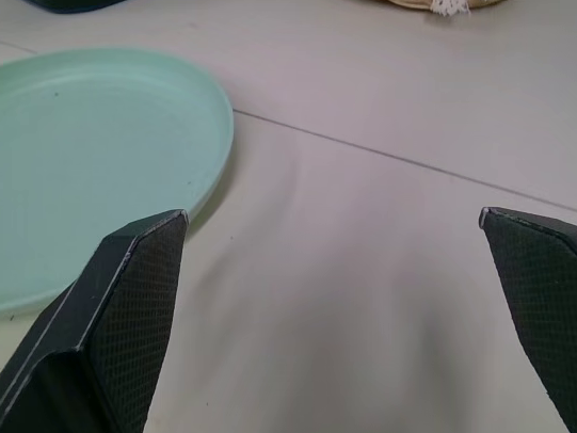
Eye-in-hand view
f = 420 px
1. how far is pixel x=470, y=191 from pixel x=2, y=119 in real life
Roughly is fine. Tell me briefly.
They're about 26 centimeters apart.
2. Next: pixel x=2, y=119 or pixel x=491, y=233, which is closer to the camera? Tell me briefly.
Should be pixel x=491, y=233.
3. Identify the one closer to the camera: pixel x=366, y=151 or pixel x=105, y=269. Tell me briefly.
Pixel x=105, y=269 is nearer the lens.
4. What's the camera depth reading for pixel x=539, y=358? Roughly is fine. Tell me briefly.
8 centimeters from the camera.
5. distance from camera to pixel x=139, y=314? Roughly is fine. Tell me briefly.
7 centimeters or so.
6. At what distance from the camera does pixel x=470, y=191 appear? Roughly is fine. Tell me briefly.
That's 21 centimeters.
